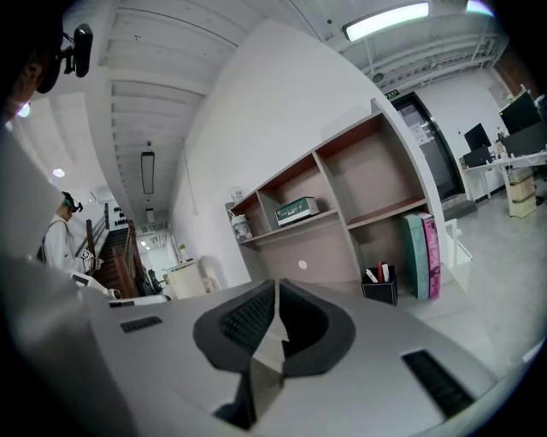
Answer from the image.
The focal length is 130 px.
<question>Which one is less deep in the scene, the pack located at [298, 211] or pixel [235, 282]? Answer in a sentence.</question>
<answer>Between the pack located at [298, 211] and pixel [235, 282], the one more in the foreground is the pack located at [298, 211].</answer>
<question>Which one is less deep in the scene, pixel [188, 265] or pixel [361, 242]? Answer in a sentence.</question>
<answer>Between pixel [188, 265] and pixel [361, 242], the one more in the foreground is pixel [361, 242].</answer>
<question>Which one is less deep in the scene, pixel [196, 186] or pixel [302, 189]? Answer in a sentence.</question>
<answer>Between pixel [196, 186] and pixel [302, 189], the one more in the foreground is pixel [302, 189].</answer>
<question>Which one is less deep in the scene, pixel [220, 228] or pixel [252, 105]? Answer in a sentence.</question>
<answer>Between pixel [220, 228] and pixel [252, 105], the one more in the foreground is pixel [252, 105].</answer>
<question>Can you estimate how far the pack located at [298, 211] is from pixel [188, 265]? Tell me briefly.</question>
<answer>Straight-line distance, pixel [188, 265] to the pack located at [298, 211]: 1441 mm.</answer>
